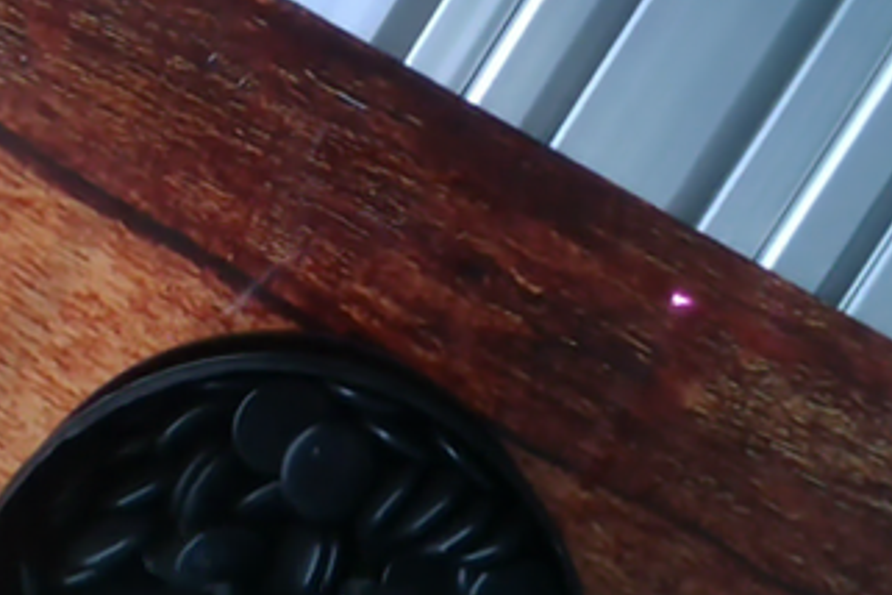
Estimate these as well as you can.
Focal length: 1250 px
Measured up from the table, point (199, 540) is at 1.8 inches.
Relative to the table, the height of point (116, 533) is 1.7 inches.
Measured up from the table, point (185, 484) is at 1.8 inches.
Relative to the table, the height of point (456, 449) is 1.9 inches.
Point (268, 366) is 2.0 inches above the table.
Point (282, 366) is 2.0 inches above the table.
